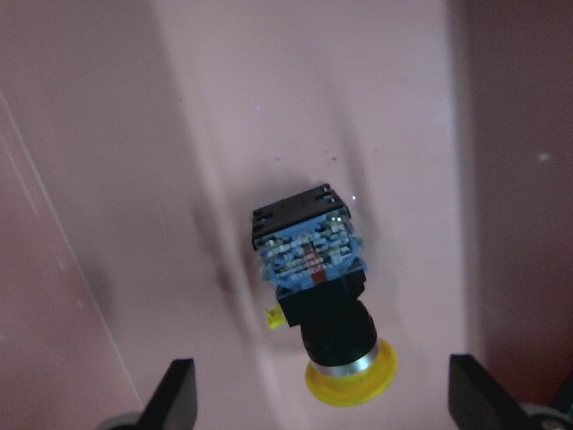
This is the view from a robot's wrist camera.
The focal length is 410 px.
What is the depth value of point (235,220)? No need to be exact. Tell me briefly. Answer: The camera sees point (235,220) at a depth of 16 cm.
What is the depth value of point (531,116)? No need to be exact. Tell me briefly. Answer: The camera sees point (531,116) at a depth of 16 cm.
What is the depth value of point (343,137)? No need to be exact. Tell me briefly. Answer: The camera sees point (343,137) at a depth of 16 cm.
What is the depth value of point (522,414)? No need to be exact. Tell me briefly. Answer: The camera sees point (522,414) at a depth of 11 cm.
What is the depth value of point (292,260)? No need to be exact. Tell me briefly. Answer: The camera sees point (292,260) at a depth of 14 cm.
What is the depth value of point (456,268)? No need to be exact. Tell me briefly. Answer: The camera sees point (456,268) at a depth of 18 cm.
